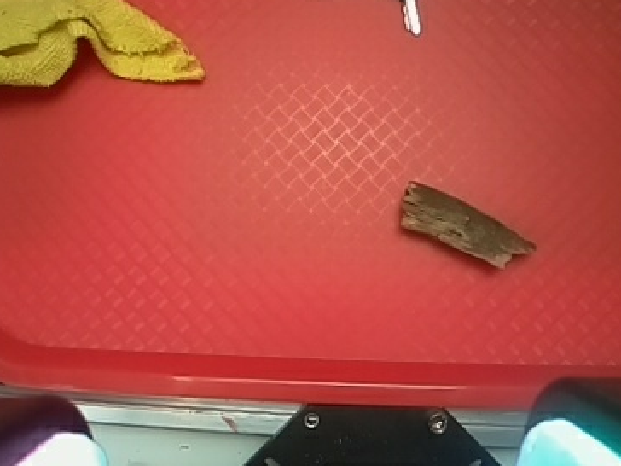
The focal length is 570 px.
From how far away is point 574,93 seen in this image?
29.4 centimetres

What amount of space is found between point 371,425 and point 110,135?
0.20 m

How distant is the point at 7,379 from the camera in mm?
271

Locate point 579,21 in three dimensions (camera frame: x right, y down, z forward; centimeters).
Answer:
(14.4, -11.3, 29.7)

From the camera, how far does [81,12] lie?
0.28 m

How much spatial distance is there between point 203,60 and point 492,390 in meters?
0.22

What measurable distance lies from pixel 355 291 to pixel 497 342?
2.95 inches

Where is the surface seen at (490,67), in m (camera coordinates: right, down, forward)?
(0.095, -0.087, 0.295)

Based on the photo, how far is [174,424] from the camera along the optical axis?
28.5cm

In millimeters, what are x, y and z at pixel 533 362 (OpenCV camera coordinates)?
(111, 65, 281)

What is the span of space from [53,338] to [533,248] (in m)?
0.25

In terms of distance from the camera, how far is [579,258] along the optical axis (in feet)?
0.94

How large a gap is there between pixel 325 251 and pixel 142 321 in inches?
3.92

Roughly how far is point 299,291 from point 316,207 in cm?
4.3

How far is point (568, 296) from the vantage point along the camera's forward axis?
0.932 ft

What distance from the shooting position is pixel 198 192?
29.0 cm

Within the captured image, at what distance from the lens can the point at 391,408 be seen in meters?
0.27

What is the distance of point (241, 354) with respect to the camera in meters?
0.28
